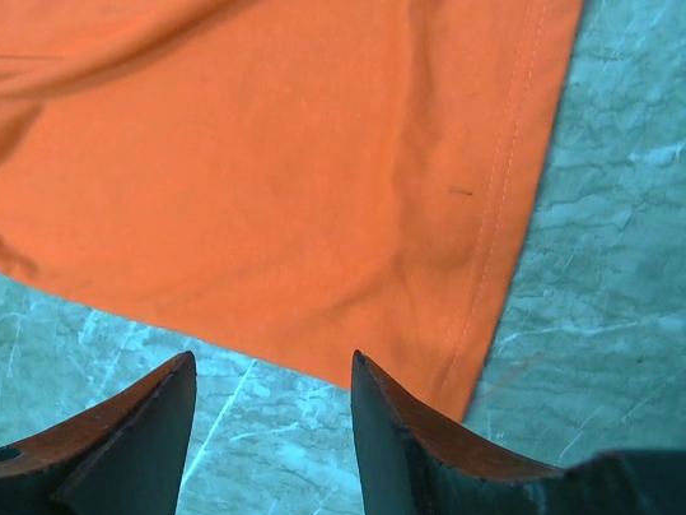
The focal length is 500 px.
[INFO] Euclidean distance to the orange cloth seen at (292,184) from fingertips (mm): 123
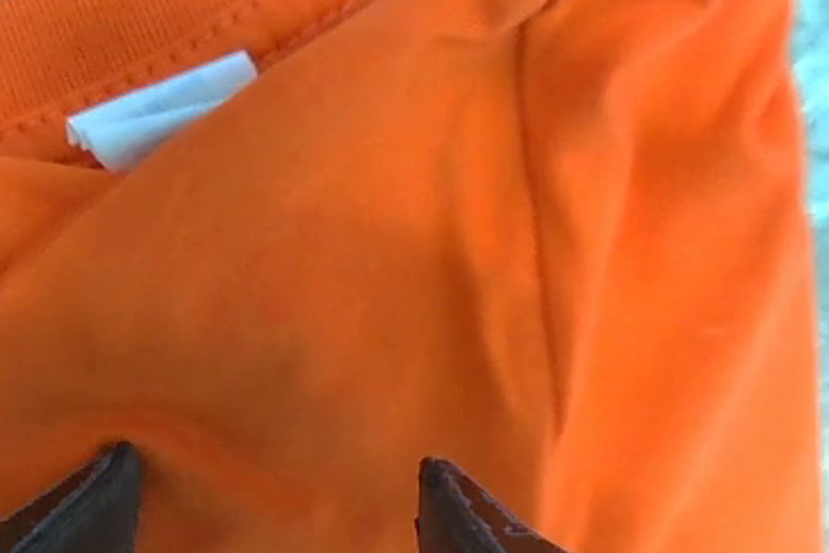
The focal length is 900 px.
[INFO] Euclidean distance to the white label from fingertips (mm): 60
